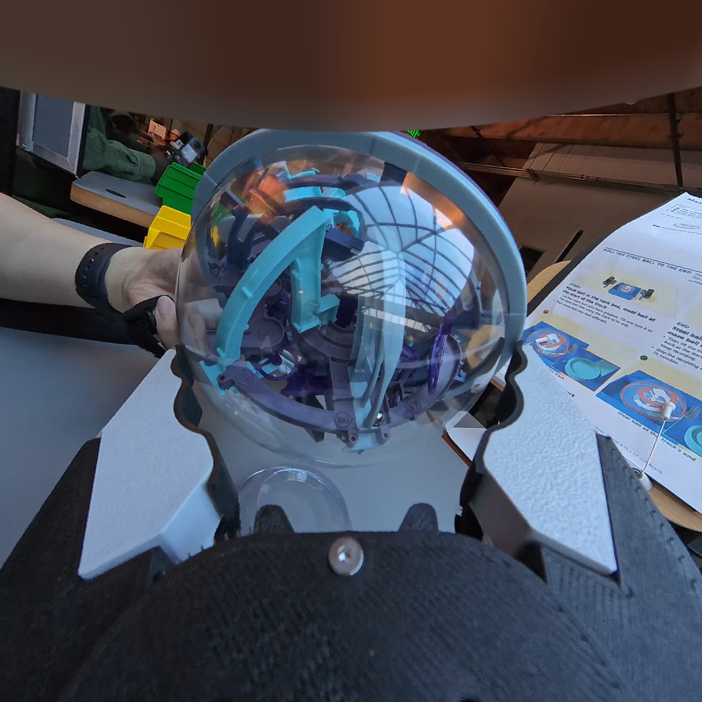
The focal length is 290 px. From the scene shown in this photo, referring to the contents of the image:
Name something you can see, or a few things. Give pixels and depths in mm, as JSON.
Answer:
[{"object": "steel ball", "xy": [380, 419], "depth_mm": 117}, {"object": "maze ball", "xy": [349, 304], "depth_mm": 105}]

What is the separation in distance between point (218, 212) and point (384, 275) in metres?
0.067

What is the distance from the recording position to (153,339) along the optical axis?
213 mm

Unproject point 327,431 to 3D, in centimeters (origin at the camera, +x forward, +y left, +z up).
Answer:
(11.7, 0.9, -3.2)

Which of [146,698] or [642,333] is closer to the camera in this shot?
[146,698]

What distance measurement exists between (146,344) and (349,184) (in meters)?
0.195

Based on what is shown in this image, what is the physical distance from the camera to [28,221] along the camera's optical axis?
0.250m

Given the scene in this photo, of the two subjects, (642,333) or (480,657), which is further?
(642,333)

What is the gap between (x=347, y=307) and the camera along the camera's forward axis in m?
0.106

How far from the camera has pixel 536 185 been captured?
4.662 metres

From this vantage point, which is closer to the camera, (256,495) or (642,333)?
(256,495)

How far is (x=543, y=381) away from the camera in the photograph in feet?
0.313

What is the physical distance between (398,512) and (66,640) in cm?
30.8

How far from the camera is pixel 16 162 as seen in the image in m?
0.576

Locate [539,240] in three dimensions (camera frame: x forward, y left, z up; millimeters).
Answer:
(4512, -2893, 1694)

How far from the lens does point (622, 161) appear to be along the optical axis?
3773 millimetres

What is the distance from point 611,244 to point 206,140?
4.660m

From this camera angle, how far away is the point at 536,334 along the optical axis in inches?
17.80
